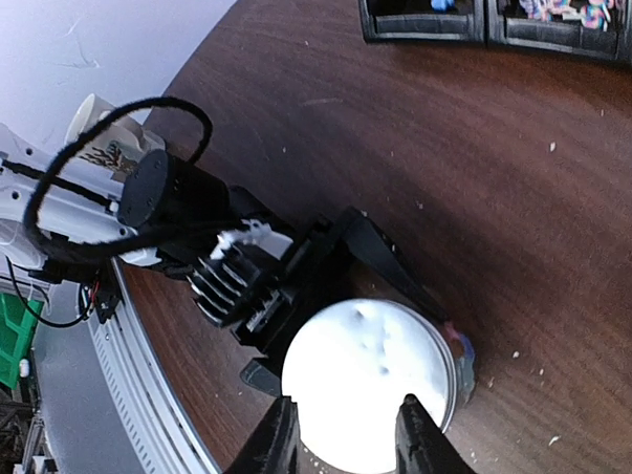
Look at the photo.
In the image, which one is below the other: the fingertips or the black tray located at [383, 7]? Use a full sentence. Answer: The fingertips appear below the black tray located at [383, 7] in the image.
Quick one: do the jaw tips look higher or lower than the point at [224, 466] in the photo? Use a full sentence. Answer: In the photo, the jaw tips appear higher than the point at [224, 466].
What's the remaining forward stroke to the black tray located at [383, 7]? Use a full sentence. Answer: Depth-wise, along the approach, the black tray located at [383, 7] lies in front of the fingers by 300 mm.
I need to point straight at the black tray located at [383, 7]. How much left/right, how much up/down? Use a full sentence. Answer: Before approaching the black tray located at [383, 7], the arm must first move 39 mm to the right and 155 mm up.
